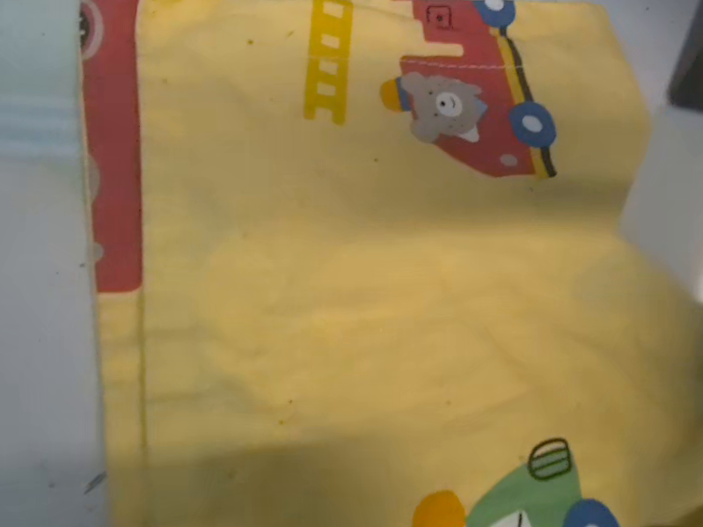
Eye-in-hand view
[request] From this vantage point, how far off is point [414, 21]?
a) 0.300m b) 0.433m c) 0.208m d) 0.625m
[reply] c) 0.208m
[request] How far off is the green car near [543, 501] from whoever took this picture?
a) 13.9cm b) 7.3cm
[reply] a) 13.9cm
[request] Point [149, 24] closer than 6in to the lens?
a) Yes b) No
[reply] b) No
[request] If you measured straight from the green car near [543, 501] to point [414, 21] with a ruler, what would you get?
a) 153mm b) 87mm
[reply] a) 153mm
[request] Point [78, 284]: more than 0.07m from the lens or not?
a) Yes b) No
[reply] a) Yes
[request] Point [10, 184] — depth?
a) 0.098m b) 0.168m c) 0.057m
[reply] b) 0.168m
